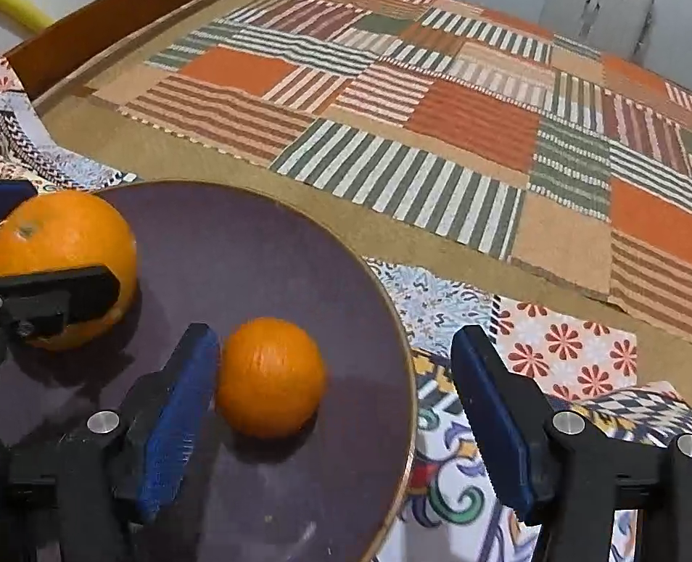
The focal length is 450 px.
1. Tell me the distance from the camera to point [399, 426].
~13.5 centimetres
2. please estimate depth for point [414, 425]
~13.4 centimetres
3. Which sits closer to the camera, point [436, 54] or point [101, 337], in this frame?
point [101, 337]
